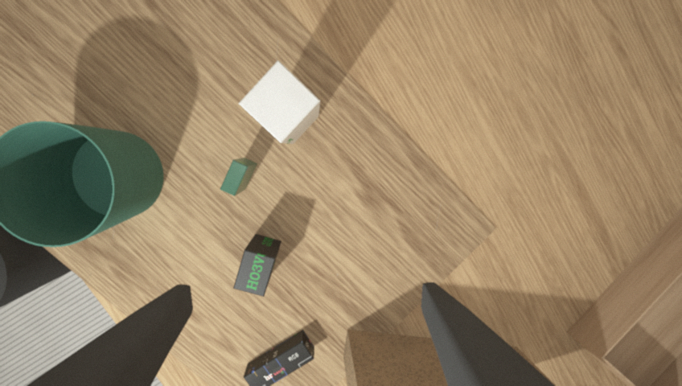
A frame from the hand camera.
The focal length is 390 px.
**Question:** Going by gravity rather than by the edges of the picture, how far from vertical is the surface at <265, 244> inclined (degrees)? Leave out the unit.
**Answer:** 0

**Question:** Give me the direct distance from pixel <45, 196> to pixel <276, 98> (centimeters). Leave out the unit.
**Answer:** 22

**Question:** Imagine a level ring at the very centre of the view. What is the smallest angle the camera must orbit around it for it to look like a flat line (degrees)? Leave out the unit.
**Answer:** 82

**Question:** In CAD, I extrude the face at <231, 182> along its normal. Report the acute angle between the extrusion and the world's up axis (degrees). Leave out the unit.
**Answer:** 0

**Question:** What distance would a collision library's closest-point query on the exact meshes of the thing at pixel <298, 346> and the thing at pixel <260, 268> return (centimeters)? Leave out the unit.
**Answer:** 6

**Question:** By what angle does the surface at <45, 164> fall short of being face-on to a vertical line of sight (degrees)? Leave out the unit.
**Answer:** 88

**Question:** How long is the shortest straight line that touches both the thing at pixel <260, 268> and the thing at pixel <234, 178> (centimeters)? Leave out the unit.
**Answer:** 4

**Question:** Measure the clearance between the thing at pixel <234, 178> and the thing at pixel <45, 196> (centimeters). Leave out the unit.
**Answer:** 6

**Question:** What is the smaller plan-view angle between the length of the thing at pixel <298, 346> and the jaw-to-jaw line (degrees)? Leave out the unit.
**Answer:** 31

